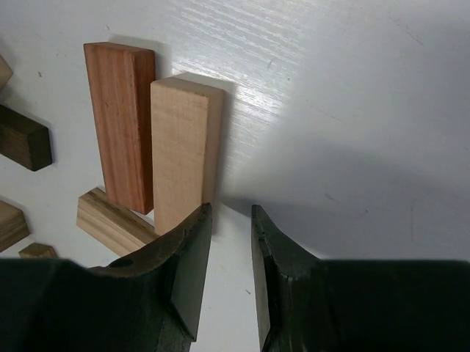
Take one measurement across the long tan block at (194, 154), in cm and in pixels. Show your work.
Real size ≈ 3.2 cm
Edges: (153, 156), (217, 154)
Size in the image = √((217 − 153)² + (156 − 154)²) = 64 px
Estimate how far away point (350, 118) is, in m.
0.114
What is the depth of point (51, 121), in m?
0.185
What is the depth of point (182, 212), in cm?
15.4
